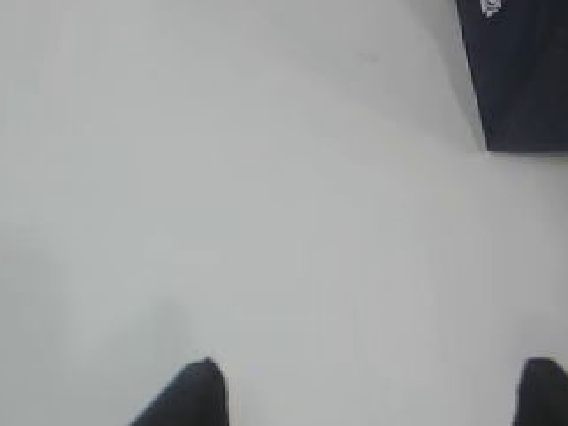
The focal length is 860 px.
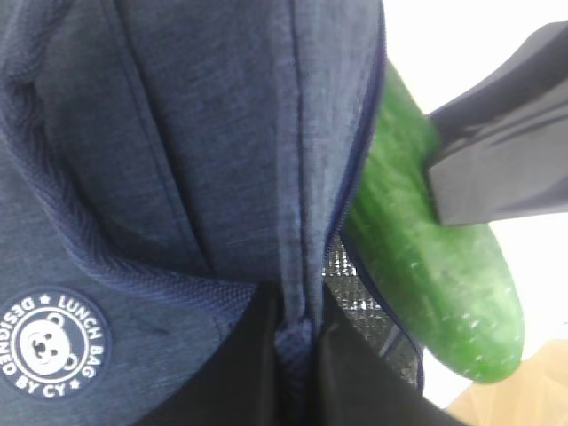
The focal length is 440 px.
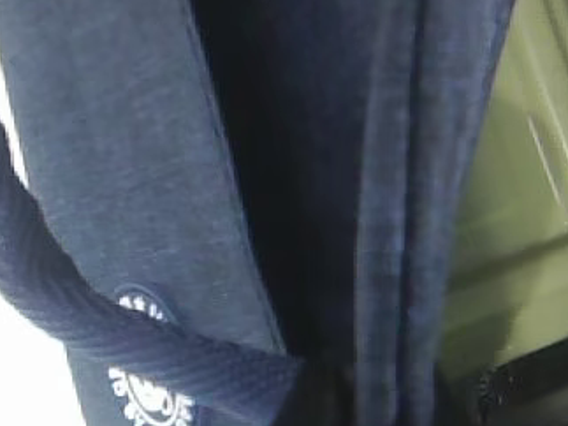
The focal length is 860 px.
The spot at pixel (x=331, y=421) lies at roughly 97 mm from the camera.
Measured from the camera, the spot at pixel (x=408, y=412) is 97 mm away.
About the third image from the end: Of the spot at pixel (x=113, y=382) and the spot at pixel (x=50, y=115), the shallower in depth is the spot at pixel (x=113, y=382).
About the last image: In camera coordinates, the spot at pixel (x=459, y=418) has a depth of 99 mm.
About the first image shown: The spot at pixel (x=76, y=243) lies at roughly 438 mm from the camera.
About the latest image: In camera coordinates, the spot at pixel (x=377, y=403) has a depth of 94 mm.
